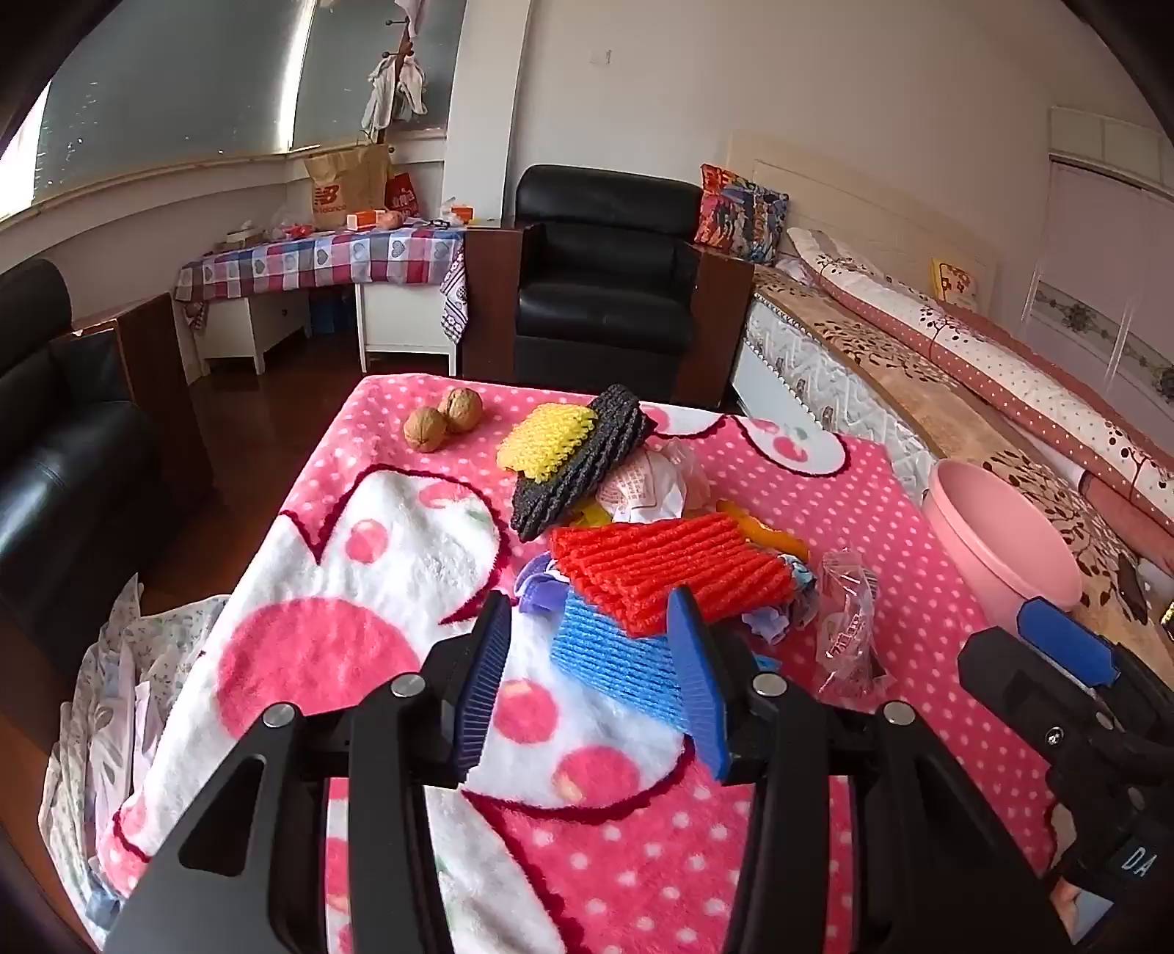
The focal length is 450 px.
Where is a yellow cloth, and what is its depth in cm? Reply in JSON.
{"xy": [536, 448], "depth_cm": 26.6}
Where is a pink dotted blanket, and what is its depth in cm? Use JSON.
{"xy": [588, 833], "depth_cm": 13.6}
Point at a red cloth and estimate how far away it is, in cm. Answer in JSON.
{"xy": [625, 568], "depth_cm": 16.5}
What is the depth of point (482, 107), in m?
1.360
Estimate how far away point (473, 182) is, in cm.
156.8
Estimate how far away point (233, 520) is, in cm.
84.8
